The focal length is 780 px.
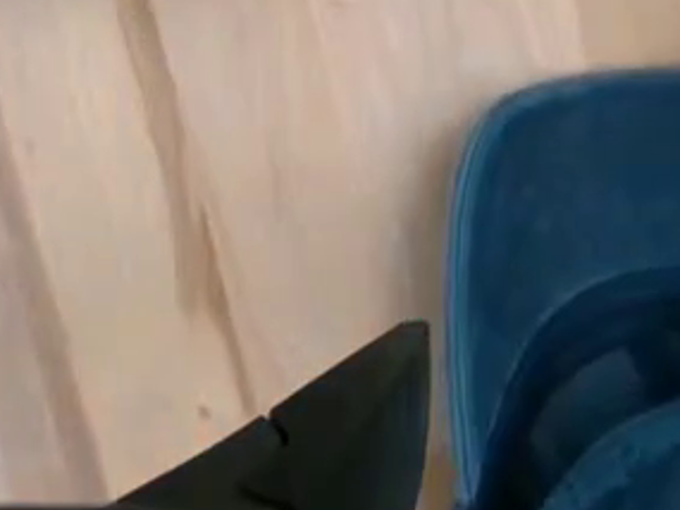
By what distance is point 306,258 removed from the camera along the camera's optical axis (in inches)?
10.25

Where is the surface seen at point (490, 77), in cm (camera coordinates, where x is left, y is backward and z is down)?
(-5.3, -26.3, -6.3)

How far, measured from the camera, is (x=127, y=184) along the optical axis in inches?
9.83

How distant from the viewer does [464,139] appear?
265mm

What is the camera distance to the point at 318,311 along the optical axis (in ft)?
0.861

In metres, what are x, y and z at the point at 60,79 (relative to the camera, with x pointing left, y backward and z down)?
(0.080, -0.244, -0.052)

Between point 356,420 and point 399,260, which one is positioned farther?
point 399,260

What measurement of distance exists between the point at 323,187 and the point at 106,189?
0.212ft

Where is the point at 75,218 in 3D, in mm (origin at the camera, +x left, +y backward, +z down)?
(76, -248, -11)

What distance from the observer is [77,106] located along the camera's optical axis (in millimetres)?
245

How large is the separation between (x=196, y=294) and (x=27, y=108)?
73 mm

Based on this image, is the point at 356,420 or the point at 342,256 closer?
the point at 356,420

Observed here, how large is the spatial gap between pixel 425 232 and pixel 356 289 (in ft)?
0.100

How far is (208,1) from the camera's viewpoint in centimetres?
24.8

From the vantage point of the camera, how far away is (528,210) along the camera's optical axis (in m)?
0.253

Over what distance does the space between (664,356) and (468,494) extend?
0.283ft

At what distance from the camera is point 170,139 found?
9.85 inches

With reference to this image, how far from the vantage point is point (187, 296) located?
256 mm

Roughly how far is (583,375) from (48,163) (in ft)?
0.596

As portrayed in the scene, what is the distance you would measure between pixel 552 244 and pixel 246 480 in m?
0.209

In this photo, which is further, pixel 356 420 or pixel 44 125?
pixel 44 125
